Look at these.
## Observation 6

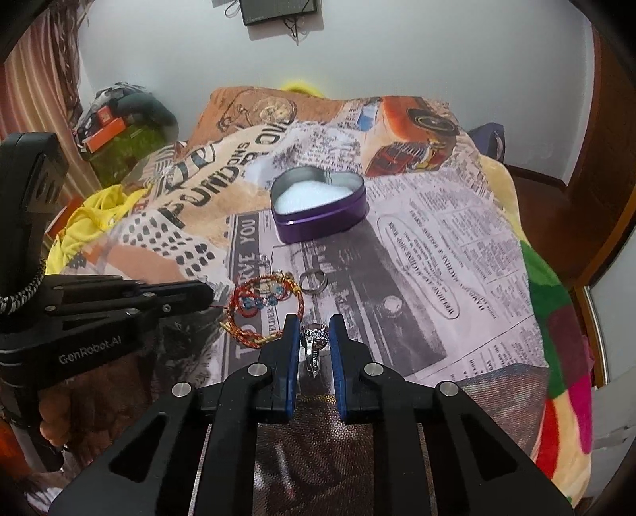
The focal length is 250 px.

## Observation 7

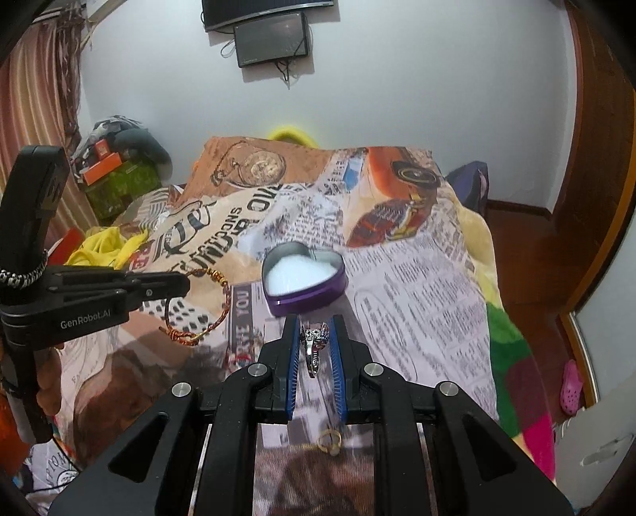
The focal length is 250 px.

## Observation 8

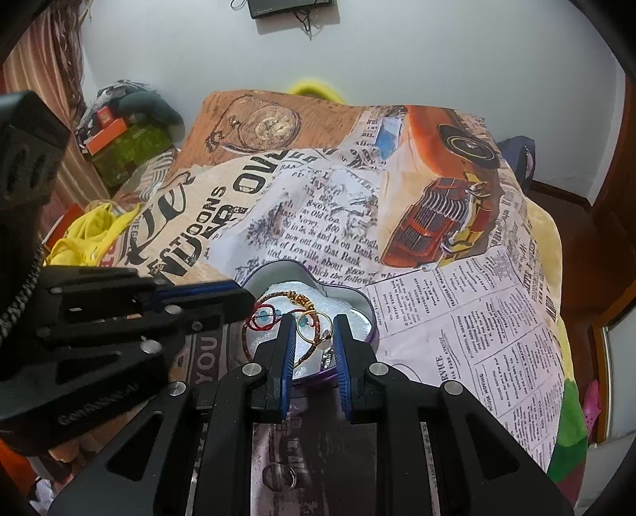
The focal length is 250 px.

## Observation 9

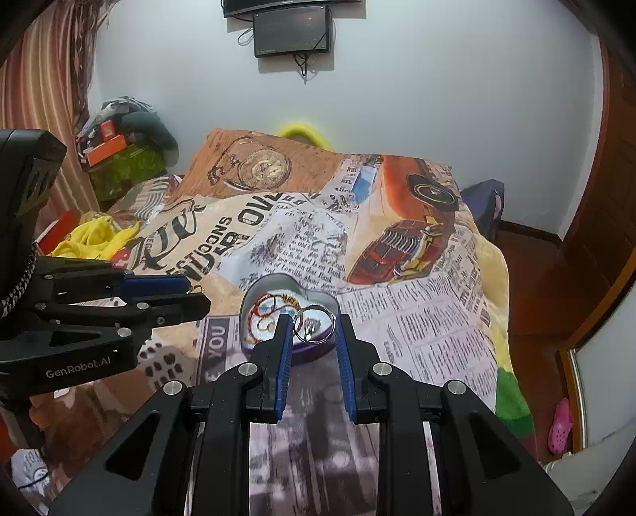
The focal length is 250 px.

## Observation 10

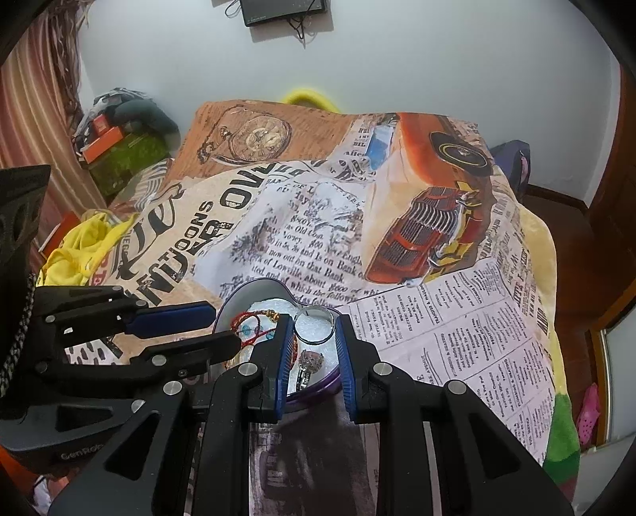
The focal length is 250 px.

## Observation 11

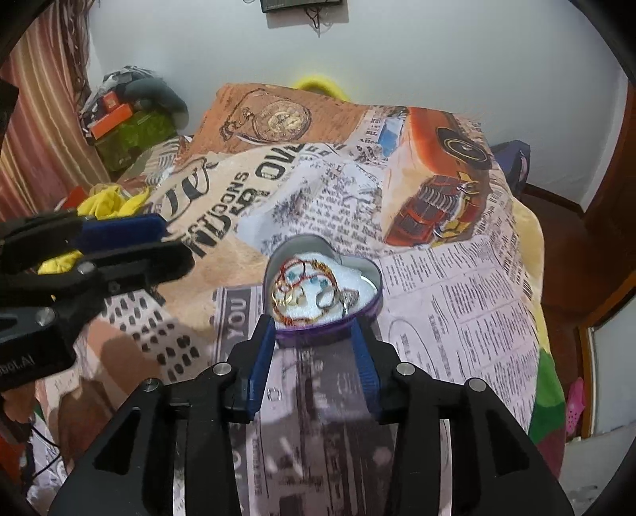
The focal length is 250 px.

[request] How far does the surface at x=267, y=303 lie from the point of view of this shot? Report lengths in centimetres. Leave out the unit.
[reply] 19.1
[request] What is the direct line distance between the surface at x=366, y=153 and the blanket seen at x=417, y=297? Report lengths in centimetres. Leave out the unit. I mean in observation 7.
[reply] 62.1
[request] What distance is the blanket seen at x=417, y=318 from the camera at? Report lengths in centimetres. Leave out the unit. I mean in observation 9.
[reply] 23.9
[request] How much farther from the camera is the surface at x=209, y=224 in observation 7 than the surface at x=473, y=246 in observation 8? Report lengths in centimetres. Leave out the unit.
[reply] 20.1
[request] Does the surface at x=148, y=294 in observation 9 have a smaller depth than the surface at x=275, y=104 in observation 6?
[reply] yes
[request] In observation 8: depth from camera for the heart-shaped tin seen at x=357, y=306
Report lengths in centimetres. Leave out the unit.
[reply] 15.4
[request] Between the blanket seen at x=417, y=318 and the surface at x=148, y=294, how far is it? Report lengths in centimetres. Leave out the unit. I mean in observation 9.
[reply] 24.8
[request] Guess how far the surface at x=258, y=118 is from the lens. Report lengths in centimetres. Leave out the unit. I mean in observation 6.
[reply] 52.5
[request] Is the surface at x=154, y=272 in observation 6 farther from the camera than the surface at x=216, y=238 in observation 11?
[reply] no
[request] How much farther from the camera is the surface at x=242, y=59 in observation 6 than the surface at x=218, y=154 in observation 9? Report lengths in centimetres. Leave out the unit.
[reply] 41.9
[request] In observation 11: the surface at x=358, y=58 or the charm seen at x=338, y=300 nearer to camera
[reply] charm seen at x=338, y=300
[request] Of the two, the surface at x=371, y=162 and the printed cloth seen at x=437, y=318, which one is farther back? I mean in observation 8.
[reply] surface at x=371, y=162
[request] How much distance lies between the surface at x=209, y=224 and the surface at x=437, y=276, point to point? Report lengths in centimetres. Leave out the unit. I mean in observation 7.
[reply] 37.2
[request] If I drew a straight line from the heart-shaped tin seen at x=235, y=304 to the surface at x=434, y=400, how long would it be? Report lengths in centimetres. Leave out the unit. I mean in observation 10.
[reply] 15.1
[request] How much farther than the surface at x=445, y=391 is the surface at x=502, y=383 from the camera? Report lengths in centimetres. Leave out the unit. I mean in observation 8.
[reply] 5.6
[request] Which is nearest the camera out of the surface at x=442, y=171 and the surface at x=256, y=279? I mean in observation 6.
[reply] surface at x=256, y=279
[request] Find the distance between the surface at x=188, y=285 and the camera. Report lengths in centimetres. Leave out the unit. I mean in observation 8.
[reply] 11.7
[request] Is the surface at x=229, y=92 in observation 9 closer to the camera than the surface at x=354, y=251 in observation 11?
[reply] no
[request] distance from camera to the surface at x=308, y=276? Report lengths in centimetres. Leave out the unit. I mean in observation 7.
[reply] 27.9
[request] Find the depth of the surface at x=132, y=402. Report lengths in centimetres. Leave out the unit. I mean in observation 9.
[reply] 14.3
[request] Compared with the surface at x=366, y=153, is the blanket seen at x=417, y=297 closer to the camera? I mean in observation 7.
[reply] yes
